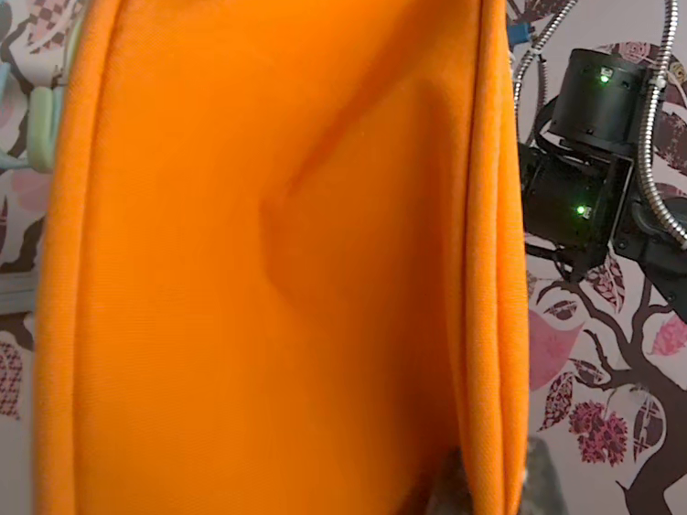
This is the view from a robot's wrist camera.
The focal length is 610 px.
Operator: From where this photo was taken, how far away is the surface at x=514, y=298? [mm] Answer in JSON.
Robot: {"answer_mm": 82}
Operator: Who's closer to the camera, the surface at x=681, y=280 or the surface at x=466, y=291? Answer in JSON.
Robot: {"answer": "surface at x=466, y=291"}
Operator: Between the surface at x=514, y=298 and the surface at x=462, y=44, how far is it? [mm] Answer in JSON.
Robot: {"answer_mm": 37}
Operator: Measure how far the surface at x=309, y=335 and the surface at x=681, y=280 are from each other. [mm] Answer in JSON.
Robot: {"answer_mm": 325}
Operator: What's the as-the-crow-flies distance from the surface at x=466, y=291 to the surface at x=680, y=143? [mm] Answer in JSON.
Robot: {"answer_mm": 814}
Operator: Give me the depth of the surface at x=309, y=335. [mm] Answer in JSON.
Robot: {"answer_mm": 103}
Operator: What depth does the camera see the surface at x=680, y=143 at? [mm] Answer in JSON.
Robot: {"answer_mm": 750}
